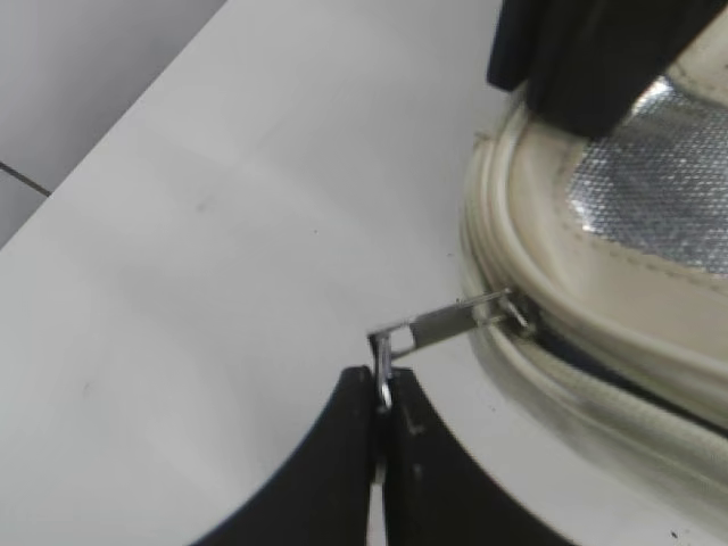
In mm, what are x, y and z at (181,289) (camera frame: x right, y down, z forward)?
(-97, 19, 297)

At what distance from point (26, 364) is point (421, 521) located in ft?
1.001

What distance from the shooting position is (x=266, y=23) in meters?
0.357

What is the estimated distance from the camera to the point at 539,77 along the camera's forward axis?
0.346 ft

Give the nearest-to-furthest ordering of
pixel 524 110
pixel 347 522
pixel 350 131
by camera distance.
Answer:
pixel 347 522
pixel 524 110
pixel 350 131

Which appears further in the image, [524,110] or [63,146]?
[63,146]

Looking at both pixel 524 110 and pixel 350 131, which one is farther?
pixel 350 131

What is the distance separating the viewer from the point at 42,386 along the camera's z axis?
0.972 feet

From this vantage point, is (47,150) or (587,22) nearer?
(587,22)

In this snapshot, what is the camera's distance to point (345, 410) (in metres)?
0.097

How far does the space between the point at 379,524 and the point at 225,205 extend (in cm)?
17.9

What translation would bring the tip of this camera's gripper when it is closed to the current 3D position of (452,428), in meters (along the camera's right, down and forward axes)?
(0.034, 0.037, 0.114)

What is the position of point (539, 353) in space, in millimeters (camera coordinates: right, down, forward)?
(36, 20, 116)

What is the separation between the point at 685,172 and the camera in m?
0.105

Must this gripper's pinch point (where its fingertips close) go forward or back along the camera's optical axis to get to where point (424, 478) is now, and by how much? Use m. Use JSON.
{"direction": "back", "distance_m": 0.043}

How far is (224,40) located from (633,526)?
1.113 feet

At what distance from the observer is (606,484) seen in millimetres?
211

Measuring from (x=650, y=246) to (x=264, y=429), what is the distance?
0.198 m

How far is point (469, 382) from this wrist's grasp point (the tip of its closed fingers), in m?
0.127

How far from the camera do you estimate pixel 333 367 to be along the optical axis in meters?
0.258

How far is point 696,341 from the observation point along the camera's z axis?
0.095 metres

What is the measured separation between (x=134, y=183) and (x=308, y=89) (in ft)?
0.387

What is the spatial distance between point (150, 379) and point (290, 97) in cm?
17.3

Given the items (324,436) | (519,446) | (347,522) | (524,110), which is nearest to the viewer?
(347,522)

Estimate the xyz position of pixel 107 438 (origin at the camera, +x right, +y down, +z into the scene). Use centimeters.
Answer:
(-12.5, 8.9, 27.4)

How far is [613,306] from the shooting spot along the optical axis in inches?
3.96

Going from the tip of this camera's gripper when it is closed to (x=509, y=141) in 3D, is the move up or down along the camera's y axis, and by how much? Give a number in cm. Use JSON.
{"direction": "up", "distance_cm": 5.8}
